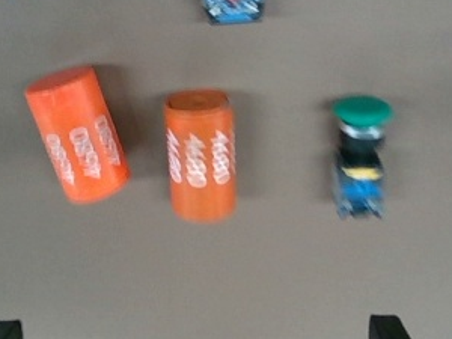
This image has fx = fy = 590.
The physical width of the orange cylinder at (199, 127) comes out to 0.042 meters.
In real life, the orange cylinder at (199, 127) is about 0.089 meters long.
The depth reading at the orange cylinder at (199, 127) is 0.366 meters.
